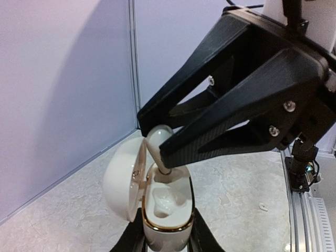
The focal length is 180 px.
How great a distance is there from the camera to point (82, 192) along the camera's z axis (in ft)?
1.600

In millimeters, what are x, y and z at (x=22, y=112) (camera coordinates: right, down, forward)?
(-431, -33, 416)

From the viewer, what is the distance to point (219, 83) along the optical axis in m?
0.113

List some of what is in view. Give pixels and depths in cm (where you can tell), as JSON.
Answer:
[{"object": "white earbud", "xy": [158, 140]}, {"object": "lid", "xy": [123, 184], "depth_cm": 6.2}, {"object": "white charging case", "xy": [167, 221], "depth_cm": 6.3}]

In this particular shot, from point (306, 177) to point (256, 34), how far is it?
614 millimetres

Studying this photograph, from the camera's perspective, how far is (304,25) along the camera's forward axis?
0.219 ft

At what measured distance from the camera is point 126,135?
0.891m

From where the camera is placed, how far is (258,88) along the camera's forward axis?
6.3 centimetres

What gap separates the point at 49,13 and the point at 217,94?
0.618 meters

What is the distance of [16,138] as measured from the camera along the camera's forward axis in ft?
1.322

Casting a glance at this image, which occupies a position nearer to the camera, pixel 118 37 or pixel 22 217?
pixel 22 217

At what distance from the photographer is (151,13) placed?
74.9 cm

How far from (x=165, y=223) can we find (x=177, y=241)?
0.012 metres

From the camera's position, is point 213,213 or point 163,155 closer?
point 163,155

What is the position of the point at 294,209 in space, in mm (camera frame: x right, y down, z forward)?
(355, 238, 369)

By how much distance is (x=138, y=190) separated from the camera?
75 millimetres

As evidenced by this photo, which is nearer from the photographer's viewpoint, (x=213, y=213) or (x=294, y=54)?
(x=294, y=54)

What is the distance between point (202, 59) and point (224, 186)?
1.644ft
